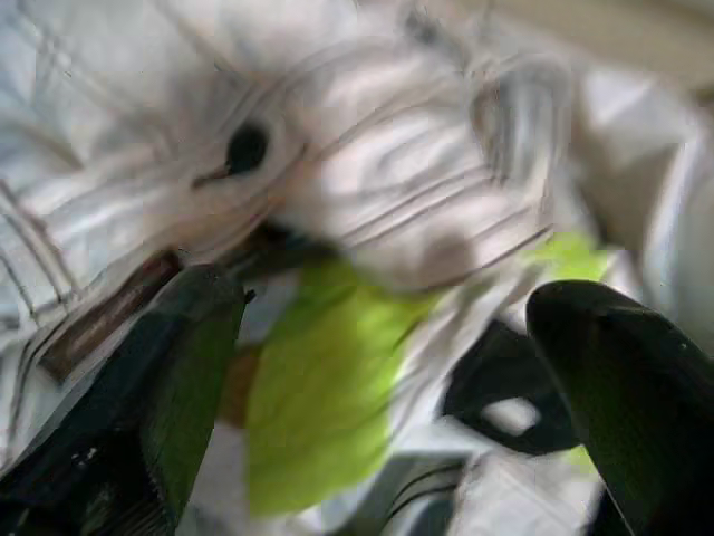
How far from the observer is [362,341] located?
14.4cm

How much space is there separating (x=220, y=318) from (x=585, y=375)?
69 mm

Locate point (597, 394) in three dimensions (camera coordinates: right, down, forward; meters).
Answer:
(0.043, 0.023, 0.079)

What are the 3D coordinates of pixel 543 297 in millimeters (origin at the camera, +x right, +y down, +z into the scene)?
(41, 8, 97)

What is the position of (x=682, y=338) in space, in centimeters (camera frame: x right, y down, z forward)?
(5.2, 1.2, 7.0)

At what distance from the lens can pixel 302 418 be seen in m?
0.140

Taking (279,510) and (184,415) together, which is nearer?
(184,415)

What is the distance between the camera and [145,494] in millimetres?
62

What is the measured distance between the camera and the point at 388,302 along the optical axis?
0.147 metres

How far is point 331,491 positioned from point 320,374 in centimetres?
3.4

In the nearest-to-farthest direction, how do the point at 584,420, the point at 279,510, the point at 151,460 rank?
1. the point at 151,460
2. the point at 584,420
3. the point at 279,510

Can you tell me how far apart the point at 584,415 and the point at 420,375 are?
0.063 metres

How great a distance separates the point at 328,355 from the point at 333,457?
0.099 feet

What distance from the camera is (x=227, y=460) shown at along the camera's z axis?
0.449 feet

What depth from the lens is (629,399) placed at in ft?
0.231

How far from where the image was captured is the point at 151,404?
0.061 m

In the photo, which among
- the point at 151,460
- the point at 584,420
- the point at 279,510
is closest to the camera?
the point at 151,460

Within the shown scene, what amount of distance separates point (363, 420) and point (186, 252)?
2.97 inches

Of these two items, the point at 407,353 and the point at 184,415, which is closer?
the point at 184,415

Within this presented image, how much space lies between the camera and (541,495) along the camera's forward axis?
0.471ft

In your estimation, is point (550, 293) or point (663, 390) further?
point (550, 293)

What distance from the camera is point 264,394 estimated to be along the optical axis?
14.2 centimetres
